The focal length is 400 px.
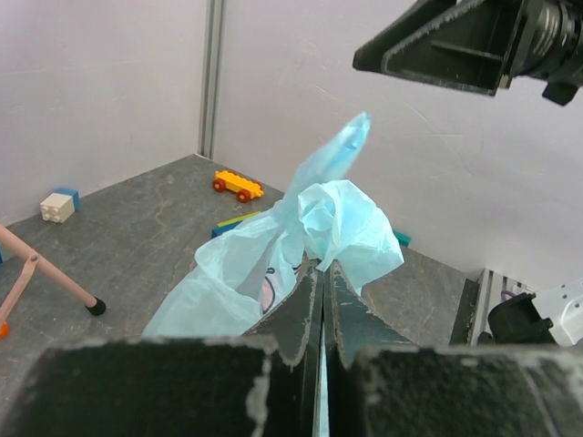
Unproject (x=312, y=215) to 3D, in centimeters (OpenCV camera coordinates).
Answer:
(0.8, -0.1, 13.3)

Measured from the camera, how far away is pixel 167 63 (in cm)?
82.8

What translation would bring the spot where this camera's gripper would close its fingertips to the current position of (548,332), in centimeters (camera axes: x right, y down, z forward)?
(29.7, 11.9, 29.5)

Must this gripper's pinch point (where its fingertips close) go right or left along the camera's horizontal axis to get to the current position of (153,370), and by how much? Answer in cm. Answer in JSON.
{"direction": "left", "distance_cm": 2.4}

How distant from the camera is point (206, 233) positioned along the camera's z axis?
0.746 meters

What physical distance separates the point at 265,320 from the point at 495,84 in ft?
0.807

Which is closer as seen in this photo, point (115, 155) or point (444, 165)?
point (444, 165)

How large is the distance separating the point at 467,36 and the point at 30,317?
1.929 feet

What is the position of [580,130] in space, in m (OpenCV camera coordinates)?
(0.488, -0.149, 0.617)

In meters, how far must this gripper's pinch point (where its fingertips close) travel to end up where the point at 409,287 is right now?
0.610

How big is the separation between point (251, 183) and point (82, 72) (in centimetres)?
36.1

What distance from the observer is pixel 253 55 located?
34.23 inches

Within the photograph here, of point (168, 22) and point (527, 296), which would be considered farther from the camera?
point (168, 22)

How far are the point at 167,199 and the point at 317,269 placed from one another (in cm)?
73.5

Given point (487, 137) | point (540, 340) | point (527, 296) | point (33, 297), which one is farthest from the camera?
point (487, 137)

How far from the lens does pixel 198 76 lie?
91.7 centimetres

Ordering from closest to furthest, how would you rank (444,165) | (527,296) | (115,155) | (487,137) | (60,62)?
(527,296) → (60,62) → (487,137) → (444,165) → (115,155)

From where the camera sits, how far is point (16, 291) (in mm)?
428

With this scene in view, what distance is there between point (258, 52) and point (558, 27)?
68.6cm

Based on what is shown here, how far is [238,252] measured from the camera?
24.4 centimetres

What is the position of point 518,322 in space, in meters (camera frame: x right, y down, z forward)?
(0.289, 0.133, 0.473)

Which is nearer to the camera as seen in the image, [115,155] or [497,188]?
[497,188]

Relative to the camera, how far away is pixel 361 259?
13.9 centimetres

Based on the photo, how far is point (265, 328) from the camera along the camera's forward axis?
0.084 meters

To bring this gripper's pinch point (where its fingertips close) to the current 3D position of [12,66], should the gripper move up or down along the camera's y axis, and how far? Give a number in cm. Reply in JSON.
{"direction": "up", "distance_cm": 23.3}

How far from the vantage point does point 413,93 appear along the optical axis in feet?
2.405

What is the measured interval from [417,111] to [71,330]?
0.664 metres
